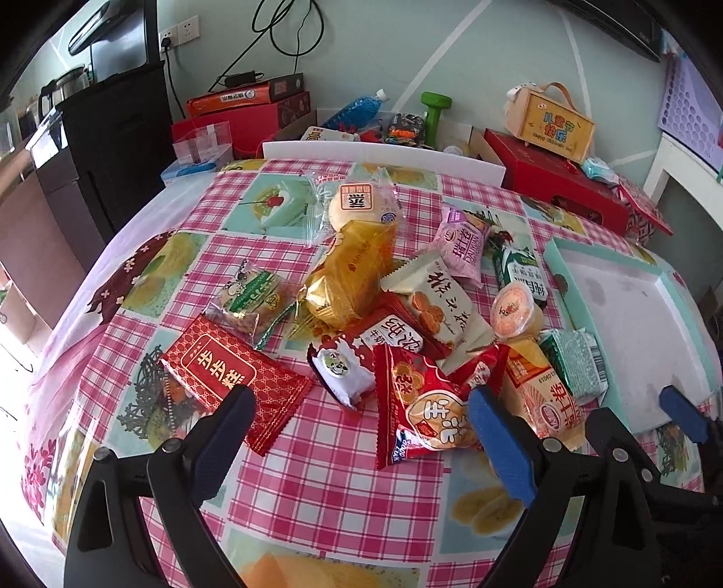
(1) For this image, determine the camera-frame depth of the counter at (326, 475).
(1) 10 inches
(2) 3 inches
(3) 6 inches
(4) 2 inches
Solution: (3) 6 inches
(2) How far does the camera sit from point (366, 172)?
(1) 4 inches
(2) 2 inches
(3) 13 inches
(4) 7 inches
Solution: (3) 13 inches
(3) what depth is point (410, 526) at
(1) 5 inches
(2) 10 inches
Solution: (1) 5 inches
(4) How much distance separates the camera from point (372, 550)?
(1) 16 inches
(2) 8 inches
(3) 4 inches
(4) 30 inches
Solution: (3) 4 inches
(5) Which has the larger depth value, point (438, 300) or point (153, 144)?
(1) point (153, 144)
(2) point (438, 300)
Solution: (1) point (153, 144)
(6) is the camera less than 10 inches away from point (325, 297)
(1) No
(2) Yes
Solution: (2) Yes
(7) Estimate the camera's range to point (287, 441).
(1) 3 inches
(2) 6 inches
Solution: (2) 6 inches
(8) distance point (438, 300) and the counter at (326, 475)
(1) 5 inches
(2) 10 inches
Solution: (1) 5 inches
